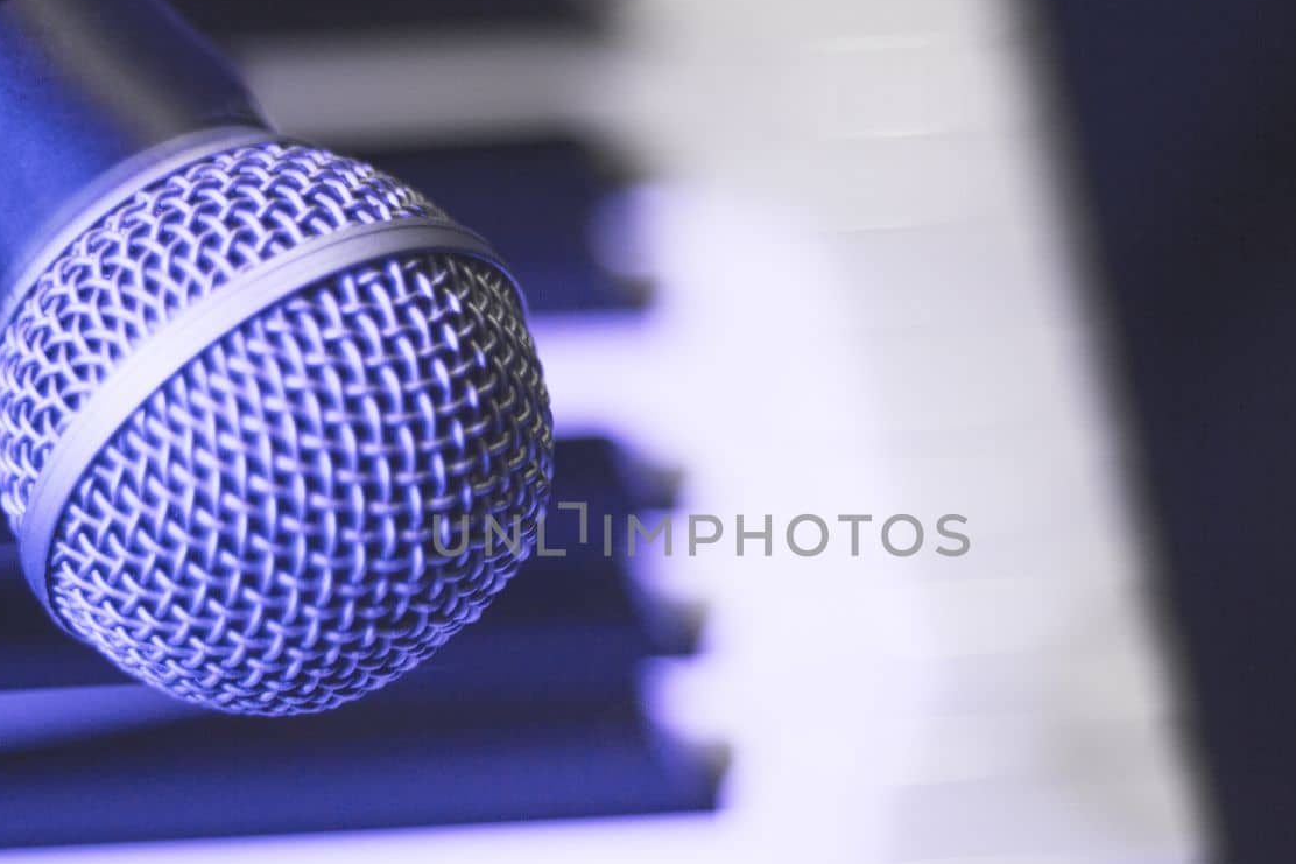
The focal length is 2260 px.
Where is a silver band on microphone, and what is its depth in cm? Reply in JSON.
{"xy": [198, 341], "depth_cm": 19.4}
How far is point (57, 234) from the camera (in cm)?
20.7
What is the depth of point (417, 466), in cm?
20.3
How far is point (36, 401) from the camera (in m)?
0.205
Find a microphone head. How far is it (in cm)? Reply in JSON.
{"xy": [267, 427], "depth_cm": 19.6}
